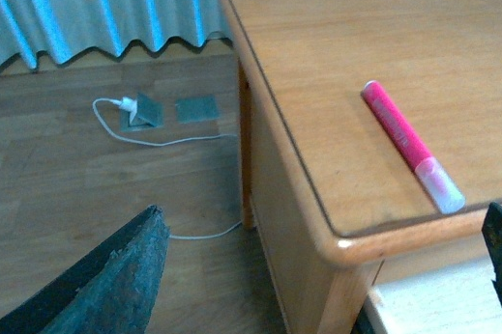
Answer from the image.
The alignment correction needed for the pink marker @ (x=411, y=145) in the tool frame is 9cm to the right and 8cm down.
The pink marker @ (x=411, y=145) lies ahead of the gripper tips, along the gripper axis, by 17cm.
